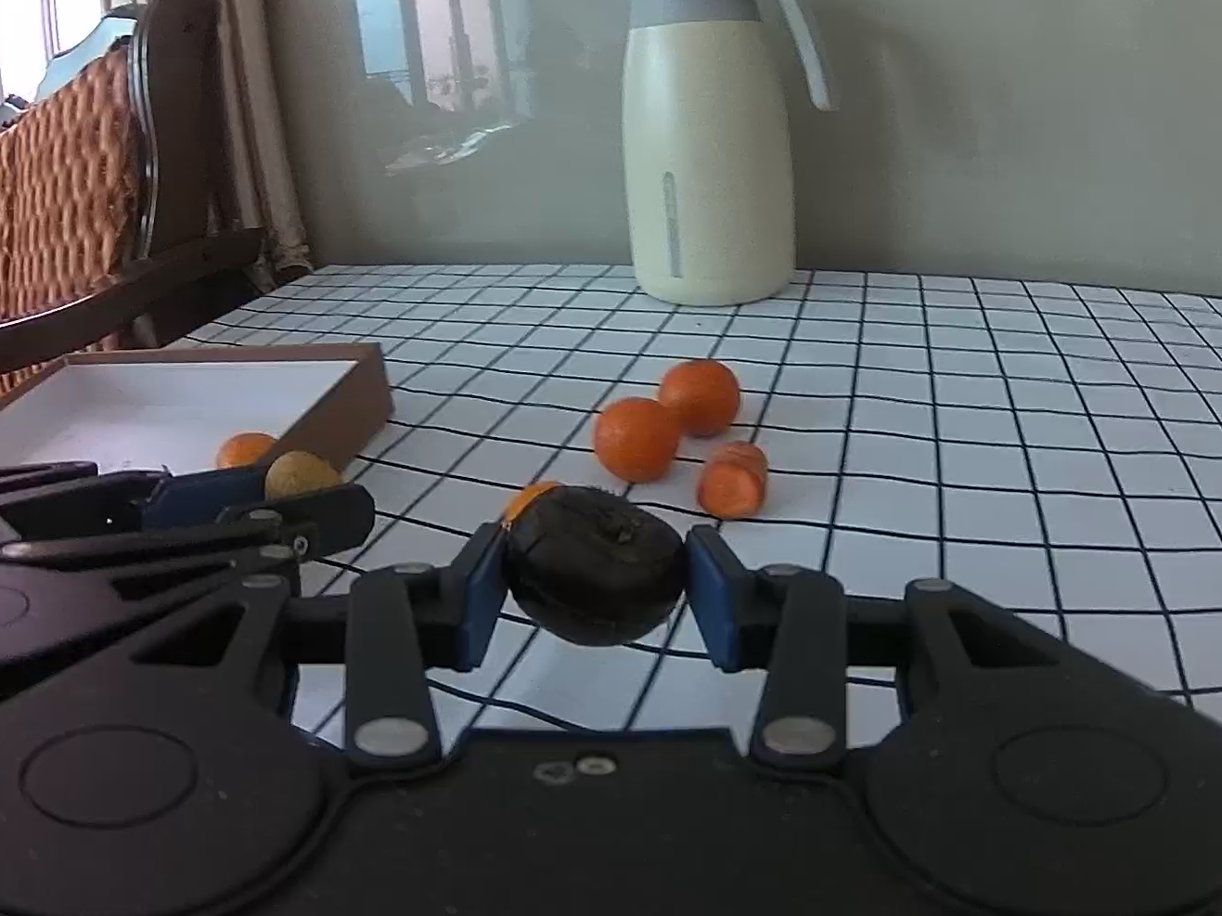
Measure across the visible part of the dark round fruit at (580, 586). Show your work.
Real span ≈ 2.9 cm
Edges: (554, 633), (629, 502)
Span in pixels = √((629 - 554)² + (633 - 502)²) = 151 px
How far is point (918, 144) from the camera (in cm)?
53.6
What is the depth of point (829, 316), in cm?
48.9
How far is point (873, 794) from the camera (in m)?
0.047
